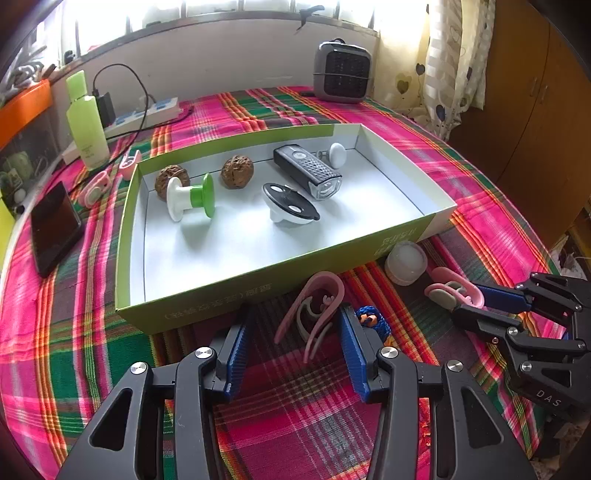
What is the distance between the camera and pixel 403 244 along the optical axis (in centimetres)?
14.4

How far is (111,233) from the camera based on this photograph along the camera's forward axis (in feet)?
0.499

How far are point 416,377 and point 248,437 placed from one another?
86 mm

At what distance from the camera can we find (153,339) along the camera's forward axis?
0.358 feet

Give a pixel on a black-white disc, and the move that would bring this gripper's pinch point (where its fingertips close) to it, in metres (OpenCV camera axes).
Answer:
(290, 203), offset (-0.003, -0.067, 0.022)

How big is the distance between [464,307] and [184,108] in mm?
505

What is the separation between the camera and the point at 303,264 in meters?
0.114

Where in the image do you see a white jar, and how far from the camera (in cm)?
(406, 262), 13.5 cm

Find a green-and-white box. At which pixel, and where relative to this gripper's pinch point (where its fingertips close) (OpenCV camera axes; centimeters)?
(259, 281), offset (-1.7, -2.0, -2.2)

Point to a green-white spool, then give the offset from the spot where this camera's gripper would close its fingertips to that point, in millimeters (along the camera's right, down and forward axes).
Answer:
(195, 198), offset (-71, -72, 17)

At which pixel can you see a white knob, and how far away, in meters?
(337,155), 0.203 meters

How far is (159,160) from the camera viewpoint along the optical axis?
0.165m

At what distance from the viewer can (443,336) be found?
0.122 meters

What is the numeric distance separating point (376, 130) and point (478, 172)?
0.198m

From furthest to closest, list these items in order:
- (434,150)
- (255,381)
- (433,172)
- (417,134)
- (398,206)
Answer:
(417,134) > (434,150) > (433,172) > (398,206) > (255,381)

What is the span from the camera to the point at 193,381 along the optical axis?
60 mm

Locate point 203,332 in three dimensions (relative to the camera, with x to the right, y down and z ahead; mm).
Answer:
(-52, 47, 117)

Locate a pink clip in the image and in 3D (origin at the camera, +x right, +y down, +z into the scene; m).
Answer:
(314, 314), at (0.011, 0.035, 0.123)

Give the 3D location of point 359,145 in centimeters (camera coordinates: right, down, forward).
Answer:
(7.5, -12.3, 23.8)

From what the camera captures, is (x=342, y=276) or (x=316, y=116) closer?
(x=342, y=276)

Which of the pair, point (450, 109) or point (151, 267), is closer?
point (151, 267)

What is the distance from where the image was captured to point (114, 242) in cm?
14.7

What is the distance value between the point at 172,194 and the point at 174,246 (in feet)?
0.123
